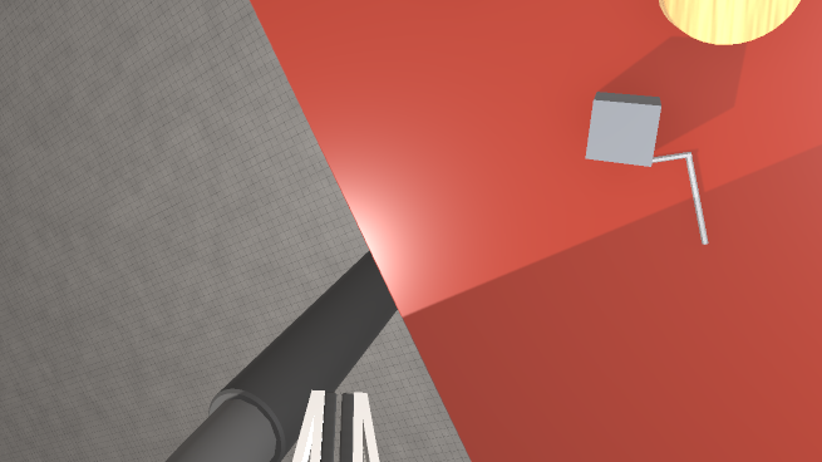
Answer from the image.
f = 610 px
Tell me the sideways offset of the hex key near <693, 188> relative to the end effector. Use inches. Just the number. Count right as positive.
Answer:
+8.6
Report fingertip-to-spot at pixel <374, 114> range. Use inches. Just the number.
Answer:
14.7
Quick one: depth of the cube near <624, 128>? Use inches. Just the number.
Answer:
14.7
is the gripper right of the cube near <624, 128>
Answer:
no
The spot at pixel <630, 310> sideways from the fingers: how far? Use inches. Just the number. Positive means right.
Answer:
+7.8
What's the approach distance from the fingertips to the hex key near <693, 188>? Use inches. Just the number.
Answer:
10.3
